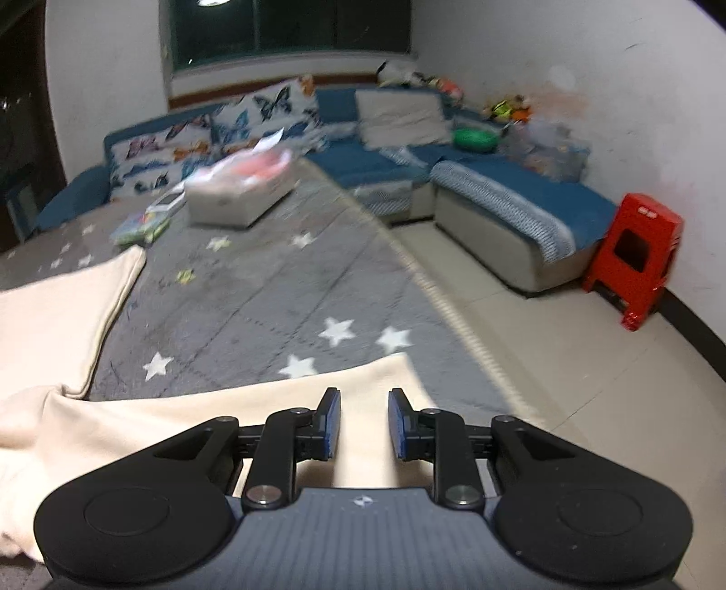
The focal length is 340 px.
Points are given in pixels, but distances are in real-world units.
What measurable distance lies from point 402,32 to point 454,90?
0.99m

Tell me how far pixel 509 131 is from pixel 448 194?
630 mm

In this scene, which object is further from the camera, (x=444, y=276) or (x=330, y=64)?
(x=330, y=64)

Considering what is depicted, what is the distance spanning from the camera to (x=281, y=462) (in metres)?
0.07

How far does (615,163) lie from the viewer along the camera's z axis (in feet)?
4.10

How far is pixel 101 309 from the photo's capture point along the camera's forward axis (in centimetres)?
21.3

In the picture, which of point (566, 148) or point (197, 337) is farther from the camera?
point (566, 148)

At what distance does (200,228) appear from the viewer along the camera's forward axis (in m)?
0.33

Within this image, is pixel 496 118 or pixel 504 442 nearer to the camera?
pixel 504 442

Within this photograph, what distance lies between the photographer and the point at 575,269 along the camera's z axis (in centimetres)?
126.8

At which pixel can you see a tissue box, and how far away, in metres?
(241, 191), 0.313 metres

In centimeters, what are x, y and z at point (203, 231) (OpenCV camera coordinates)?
(-16.9, -8.6, 32.3)

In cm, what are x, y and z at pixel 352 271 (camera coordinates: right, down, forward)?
(-0.8, -3.3, 26.3)

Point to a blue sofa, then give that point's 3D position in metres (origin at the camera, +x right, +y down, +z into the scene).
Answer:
(499, 195), at (0.563, -0.481, 1.246)

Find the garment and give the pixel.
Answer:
[46, 309]

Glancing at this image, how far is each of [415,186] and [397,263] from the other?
1.45 m

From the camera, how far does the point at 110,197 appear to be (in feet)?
4.27

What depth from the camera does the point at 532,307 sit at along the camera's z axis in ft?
4.17

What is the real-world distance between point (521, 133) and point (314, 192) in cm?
166.0

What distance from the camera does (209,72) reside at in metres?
1.76
